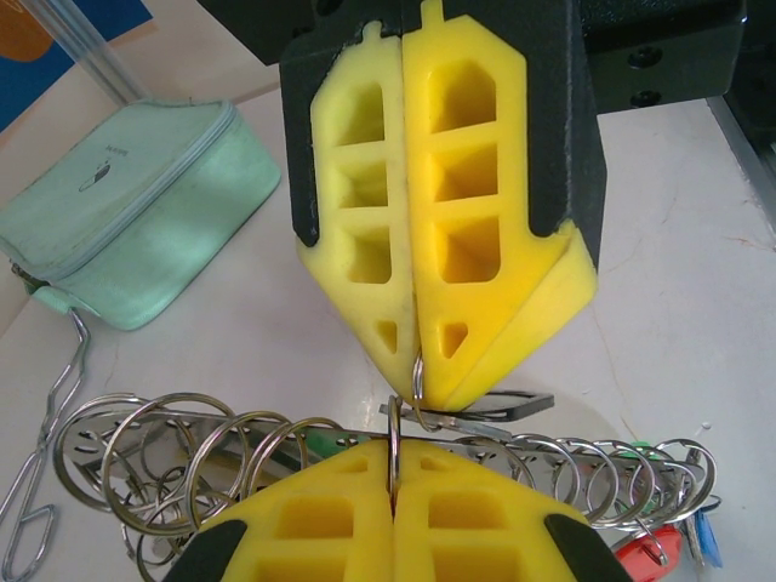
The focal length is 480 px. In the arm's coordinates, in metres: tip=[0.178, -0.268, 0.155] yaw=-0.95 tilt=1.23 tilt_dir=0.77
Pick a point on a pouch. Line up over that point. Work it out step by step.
Pouch: at (135, 207)
Going straight down, the gripper lands: below the picture
Gap right in the picture ~ -0.244 m
Gap up in the picture ~ 0.271 m
Picture right, in the arm's axes = (cos(yaw), sin(yaw)) = (cos(-0.95), sin(-0.95)) = (0.582, -0.813)
Picture up, in the arm's axes = (-sin(yaw), cos(yaw)) = (0.813, 0.582)
Move = gap right * picture right + gap up * picture up = -0.244 * (0.582, -0.813) + 0.271 * (0.813, 0.582) = (0.078, 0.356) m
Goal = tip + move = (0.178, -0.268) + (0.078, 0.356) = (0.256, 0.088) m
Distance to move = sqrt(0.078**2 + 0.356**2) = 0.364 m
Lined up already (within 0.02 m)? 0.364 >= 0.02, so no
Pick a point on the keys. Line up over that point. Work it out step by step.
Keys: at (645, 553)
Going straight down, the gripper lands: below the picture
Gap right in the picture ~ 0.041 m
Gap up in the picture ~ 0.006 m
Picture right, in the arm's axes = (cos(yaw), sin(yaw)) = (cos(-0.95), sin(-0.95)) = (0.582, -0.813)
Picture up, in the arm's axes = (-sin(yaw), cos(yaw)) = (0.813, 0.582)
Move = gap right * picture right + gap up * picture up = 0.041 * (0.582, -0.813) + 0.006 * (0.813, 0.582) = (0.029, -0.030) m
Goal = tip + move = (0.178, -0.268) + (0.029, -0.030) = (0.207, -0.298) m
Distance to move = sqrt(0.029**2 + (-0.030)**2) = 0.042 m
Lined up already (within 0.02 m)? 0.042 >= 0.02, so no
